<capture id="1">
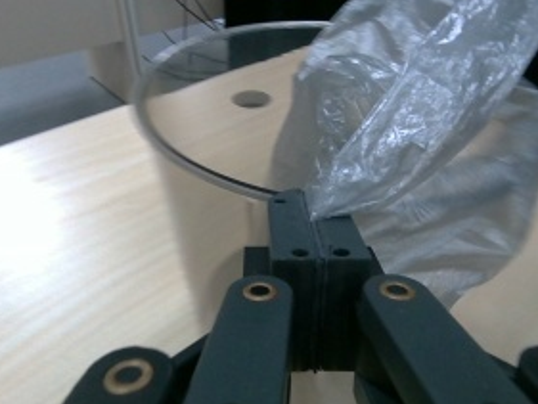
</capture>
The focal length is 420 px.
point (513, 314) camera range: 27.7 cm
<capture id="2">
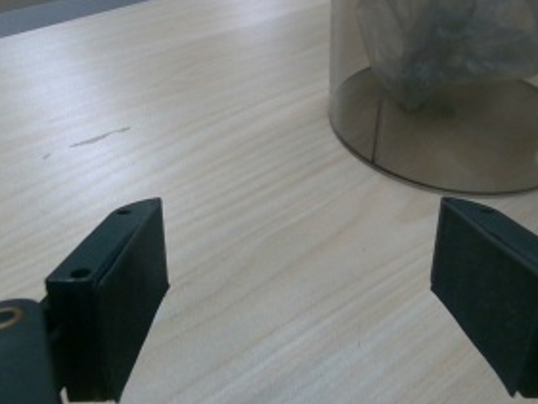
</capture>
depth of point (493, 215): 9.0 cm
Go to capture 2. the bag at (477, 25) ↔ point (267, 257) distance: 12.1 cm
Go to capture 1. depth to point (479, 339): 26.1 cm
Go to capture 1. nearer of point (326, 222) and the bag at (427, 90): Point (326, 222)
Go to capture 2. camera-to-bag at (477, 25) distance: 14.7 cm
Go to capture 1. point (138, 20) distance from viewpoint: 162.4 cm
